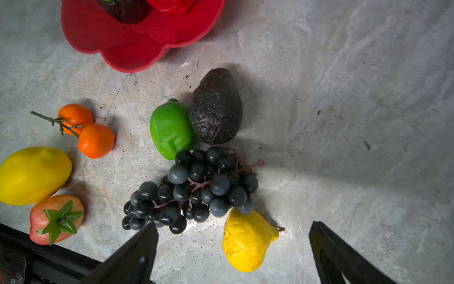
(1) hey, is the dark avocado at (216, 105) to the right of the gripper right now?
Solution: No
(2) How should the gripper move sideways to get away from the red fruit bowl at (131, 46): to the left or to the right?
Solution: right
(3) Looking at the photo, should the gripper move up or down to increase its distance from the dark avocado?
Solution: down
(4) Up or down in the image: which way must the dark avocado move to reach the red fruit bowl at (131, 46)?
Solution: up
